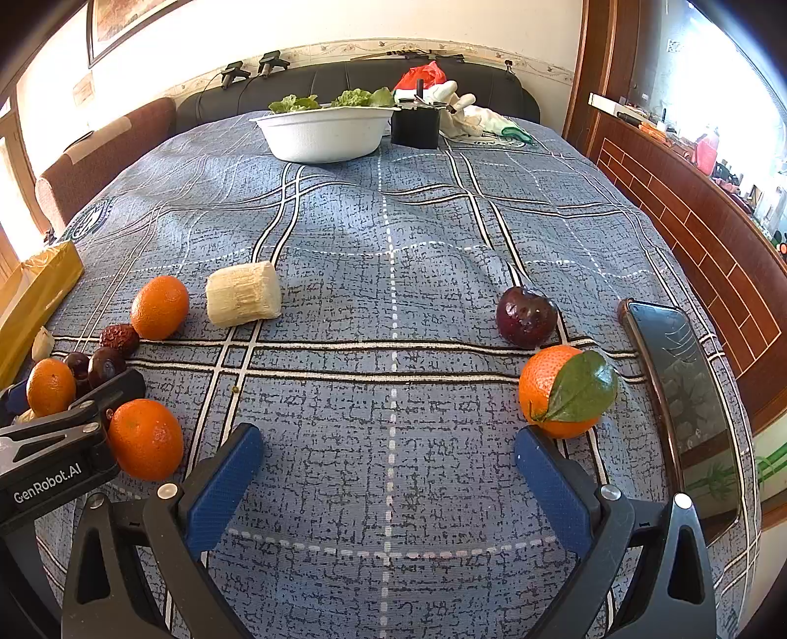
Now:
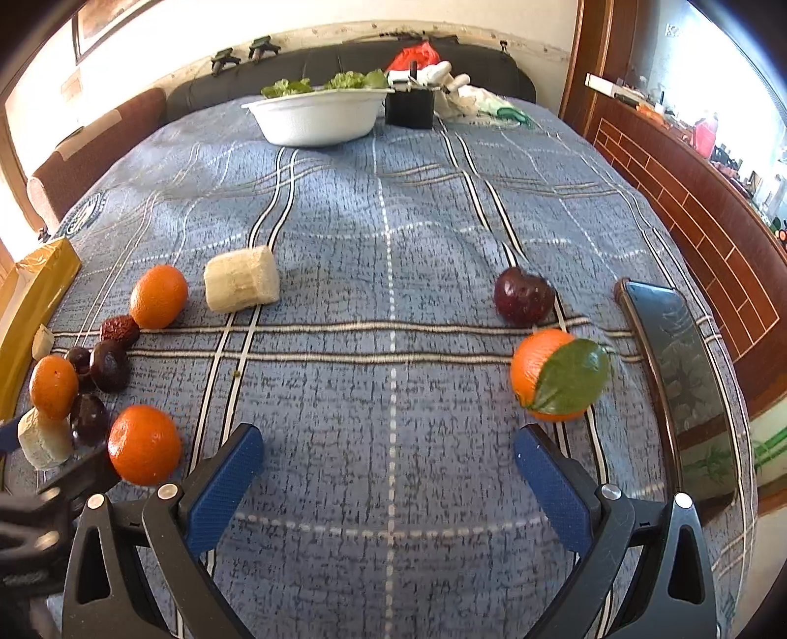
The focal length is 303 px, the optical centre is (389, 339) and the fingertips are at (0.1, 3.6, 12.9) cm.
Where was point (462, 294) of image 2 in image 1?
[465, 314]
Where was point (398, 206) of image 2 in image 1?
[402, 225]
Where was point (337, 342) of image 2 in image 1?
[338, 360]
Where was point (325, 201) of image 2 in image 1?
[330, 218]
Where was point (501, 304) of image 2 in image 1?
[503, 324]
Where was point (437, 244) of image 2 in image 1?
[441, 264]
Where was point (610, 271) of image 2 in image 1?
[614, 291]
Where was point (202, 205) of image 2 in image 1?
[207, 217]
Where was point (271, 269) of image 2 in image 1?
[274, 285]
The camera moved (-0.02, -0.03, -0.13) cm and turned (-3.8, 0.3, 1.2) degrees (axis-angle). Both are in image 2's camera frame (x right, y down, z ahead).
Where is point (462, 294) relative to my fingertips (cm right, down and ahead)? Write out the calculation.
In image 1: (465, 314)
Lens distortion: small
Corrected for the turn = (465, 314) rotated by (3.8, -0.3, -1.2) degrees = (463, 292)
Disparity in y = 292 - 294 = -2 px, too small to triangulate
Depth ≈ 15.2 cm
Right of the camera = (x - centre x) × depth / focal length = (462 - 389) × 15.2 / 303 = 3.7 cm
Down from the camera = (y - centre y) × depth / focal length = (294 - 339) × 15.2 / 303 = -2.3 cm
From the fingertips = (right, down, depth) - fingertips = (3.7, -2.3, 15.2) - (0.1, 3.6, 12.9) = (3.6, -5.9, 2.3) cm
Would the fingertips close on that exact spot? no
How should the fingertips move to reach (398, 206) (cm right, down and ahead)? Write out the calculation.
In image 1: (402, 225)
Lens distortion: small
Corrected for the turn = (402, 225) rotated by (3.8, -0.3, -1.2) degrees = (398, 201)
Disparity in y = 201 - 206 = -5 px, too small to triangulate
Depth ≈ 17.4 cm
Right of the camera ≈ 0.6 cm
Down from the camera ≈ -8.2 cm
From the fingertips = (right, down, depth) - fingertips = (0.6, -8.2, 17.4) - (0.1, 3.6, 12.9) = (0.5, -11.8, 4.5) cm
Would the fingertips close on that exact spot? no
